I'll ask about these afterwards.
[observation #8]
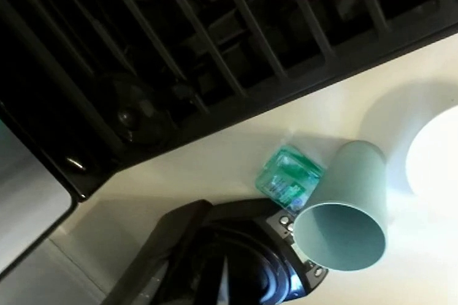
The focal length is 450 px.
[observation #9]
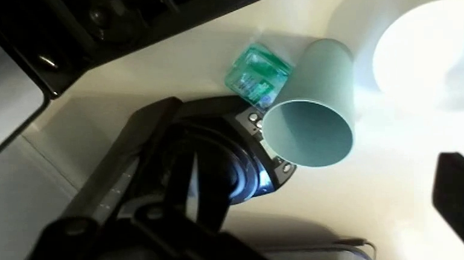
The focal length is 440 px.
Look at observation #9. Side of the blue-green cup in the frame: right.
